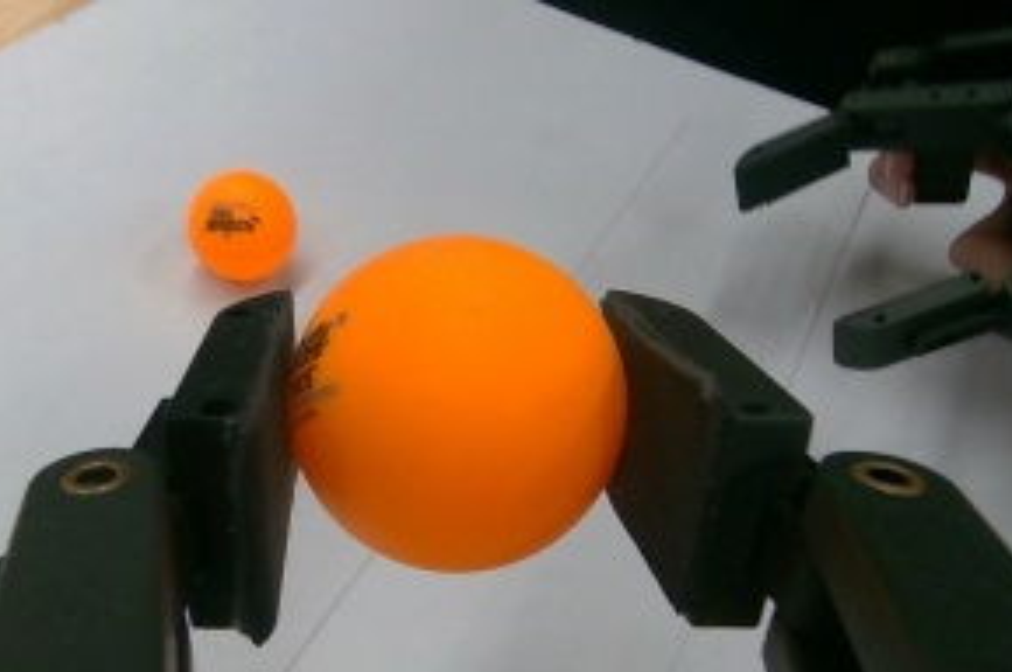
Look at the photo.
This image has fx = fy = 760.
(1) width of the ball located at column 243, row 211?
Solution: Something like 3.8cm.
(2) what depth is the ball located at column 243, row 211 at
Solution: Roughly 26.5cm.
